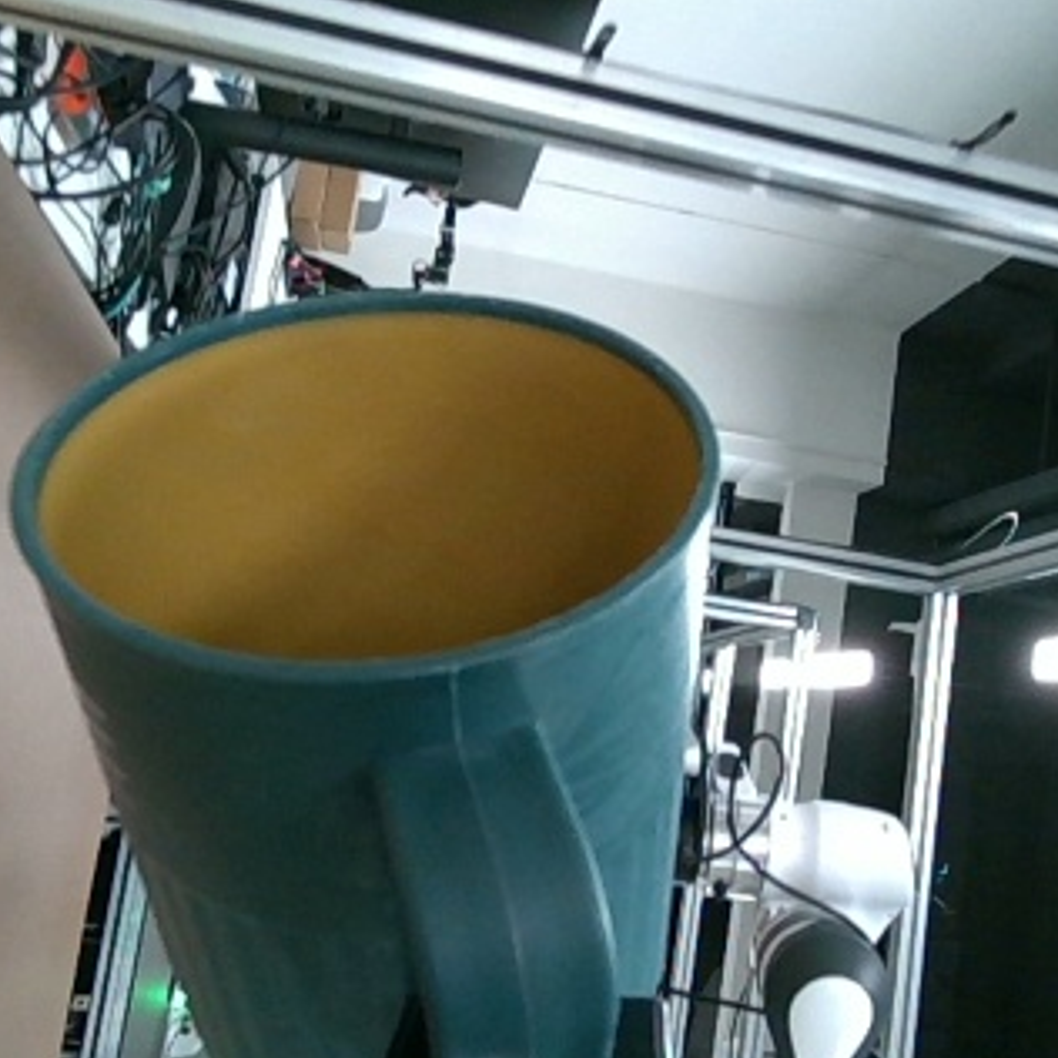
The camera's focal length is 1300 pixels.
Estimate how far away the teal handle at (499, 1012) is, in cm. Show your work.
Actual size ≈ 1.8 cm
Opposite edges: (429, 1024), (614, 993)
Size in the image = √((614 - 429)² + (1024 - 993)²) = 188 px
Distance = focal length · actual size / size in the image = 1300 · 1.8 / 188 = 12.4 cm
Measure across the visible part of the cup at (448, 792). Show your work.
Actual size ≈ 6.5 cm
Opposite edges: (101, 754), (674, 818)
Size in the image = √((674 - 101)² + (818 - 754)²) = 577 px
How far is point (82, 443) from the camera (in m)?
0.150
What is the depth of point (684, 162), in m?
0.723
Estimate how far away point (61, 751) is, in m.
1.458
